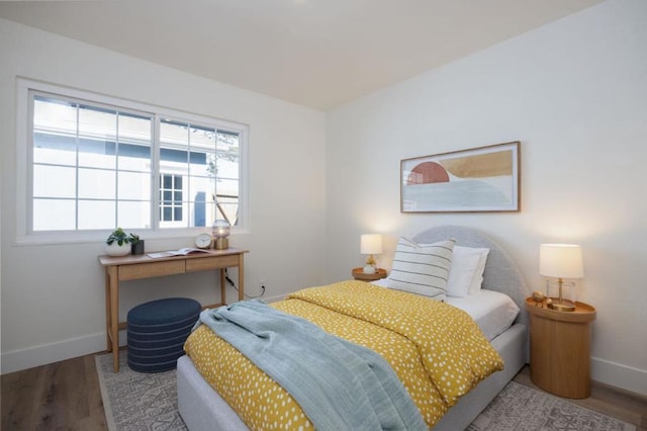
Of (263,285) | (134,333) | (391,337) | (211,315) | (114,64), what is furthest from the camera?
(263,285)

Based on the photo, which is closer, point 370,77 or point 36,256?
point 36,256

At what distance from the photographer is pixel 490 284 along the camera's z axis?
2.51 m

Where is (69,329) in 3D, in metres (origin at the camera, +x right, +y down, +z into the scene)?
(-2.14, 0.96, 2.49)

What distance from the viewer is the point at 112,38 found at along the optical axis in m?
2.47

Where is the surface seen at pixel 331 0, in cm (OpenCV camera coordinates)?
(5, -148, 204)

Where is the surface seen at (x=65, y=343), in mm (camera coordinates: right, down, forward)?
(-2150, 1065, 2463)

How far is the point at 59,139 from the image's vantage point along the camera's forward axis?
2549 mm

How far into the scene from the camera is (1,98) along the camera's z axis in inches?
88.2

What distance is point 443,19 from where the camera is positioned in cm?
223

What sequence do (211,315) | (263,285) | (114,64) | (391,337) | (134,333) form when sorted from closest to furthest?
(391,337)
(211,315)
(134,333)
(114,64)
(263,285)

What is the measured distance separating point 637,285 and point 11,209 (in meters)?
4.52

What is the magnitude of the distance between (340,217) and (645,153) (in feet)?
9.33

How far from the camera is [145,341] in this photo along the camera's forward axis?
223 cm

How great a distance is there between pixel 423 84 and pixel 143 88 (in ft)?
9.10

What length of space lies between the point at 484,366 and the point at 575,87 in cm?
210

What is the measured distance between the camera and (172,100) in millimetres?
2984

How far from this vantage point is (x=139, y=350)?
225cm

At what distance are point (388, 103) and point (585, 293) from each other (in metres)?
2.53

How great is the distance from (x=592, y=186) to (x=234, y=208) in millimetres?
3312

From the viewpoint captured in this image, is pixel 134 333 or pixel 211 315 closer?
pixel 211 315

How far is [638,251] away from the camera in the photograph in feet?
6.40

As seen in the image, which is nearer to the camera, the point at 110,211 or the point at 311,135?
the point at 110,211
